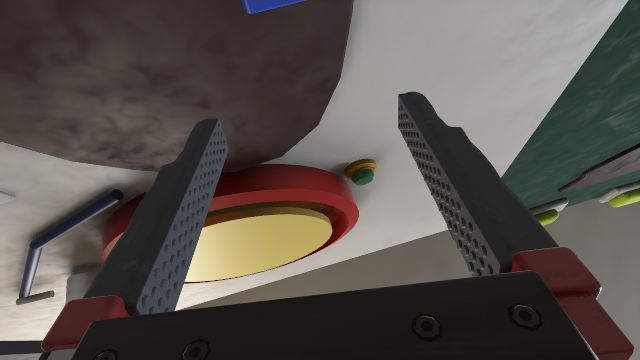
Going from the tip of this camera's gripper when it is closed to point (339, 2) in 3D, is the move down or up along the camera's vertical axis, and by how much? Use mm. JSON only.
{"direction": "up", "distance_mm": 111}

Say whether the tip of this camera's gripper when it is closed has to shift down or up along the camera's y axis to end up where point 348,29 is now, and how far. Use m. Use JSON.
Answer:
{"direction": "up", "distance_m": 0.102}

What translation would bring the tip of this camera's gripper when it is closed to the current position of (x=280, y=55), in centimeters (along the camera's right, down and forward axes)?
(-3.0, -8.1, 14.6)

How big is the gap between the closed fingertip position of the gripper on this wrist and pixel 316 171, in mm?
372

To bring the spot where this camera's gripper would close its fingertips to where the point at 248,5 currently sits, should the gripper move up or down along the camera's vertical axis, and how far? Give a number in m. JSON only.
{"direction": "up", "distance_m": 0.085}

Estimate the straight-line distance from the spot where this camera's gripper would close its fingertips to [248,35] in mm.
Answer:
157

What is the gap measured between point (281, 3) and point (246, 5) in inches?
0.89

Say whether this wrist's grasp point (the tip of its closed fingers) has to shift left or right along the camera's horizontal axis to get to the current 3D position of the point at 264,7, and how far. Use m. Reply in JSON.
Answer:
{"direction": "left", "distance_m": 0.032}

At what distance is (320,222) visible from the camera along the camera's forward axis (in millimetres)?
605

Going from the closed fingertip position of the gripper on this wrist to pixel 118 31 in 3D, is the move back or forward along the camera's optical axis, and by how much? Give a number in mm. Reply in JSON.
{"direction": "forward", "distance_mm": 88}

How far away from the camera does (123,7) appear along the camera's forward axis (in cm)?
24.0

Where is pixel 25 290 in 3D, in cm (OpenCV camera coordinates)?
(-52.8, 19.8, 64.4)

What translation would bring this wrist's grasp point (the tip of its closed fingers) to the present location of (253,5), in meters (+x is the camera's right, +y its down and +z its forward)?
(-0.038, -0.085, 0.063)

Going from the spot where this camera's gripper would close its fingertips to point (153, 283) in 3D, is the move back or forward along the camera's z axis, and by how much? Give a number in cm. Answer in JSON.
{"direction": "back", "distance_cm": 7.7}

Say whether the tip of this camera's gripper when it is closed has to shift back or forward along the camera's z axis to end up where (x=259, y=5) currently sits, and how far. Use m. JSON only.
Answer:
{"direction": "forward", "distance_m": 0.064}

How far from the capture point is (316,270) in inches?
96.14

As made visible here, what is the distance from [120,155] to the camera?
37.8 cm

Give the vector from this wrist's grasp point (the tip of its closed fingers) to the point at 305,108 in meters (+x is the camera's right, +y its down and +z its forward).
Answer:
(-0.011, -0.050, 0.220)
